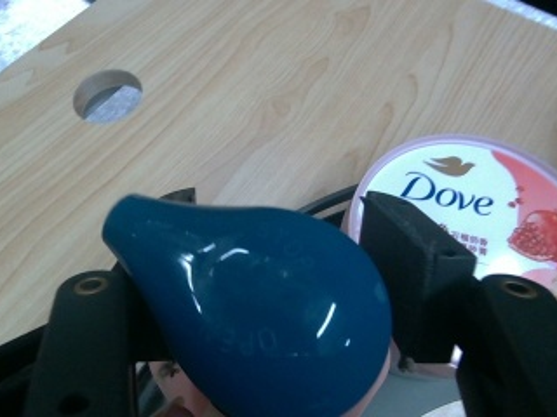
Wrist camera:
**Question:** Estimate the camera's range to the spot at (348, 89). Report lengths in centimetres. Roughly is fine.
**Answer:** About 27 cm.

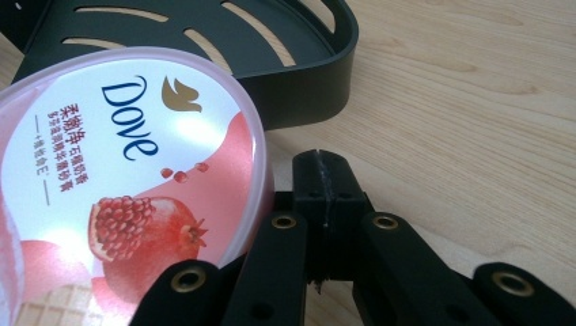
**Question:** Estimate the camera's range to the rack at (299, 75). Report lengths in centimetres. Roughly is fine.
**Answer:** About 13 cm.

